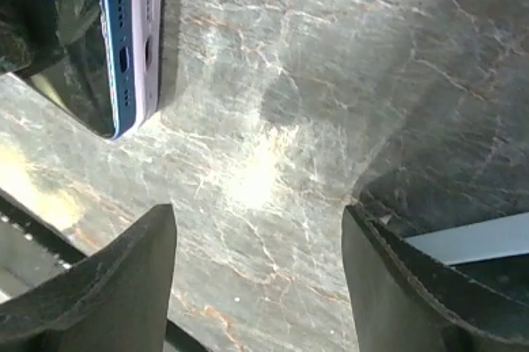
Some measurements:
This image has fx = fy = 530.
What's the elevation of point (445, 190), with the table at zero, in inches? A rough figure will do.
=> 0 in.
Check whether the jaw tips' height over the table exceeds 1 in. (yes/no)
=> No.
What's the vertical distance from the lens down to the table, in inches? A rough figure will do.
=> 4 in.
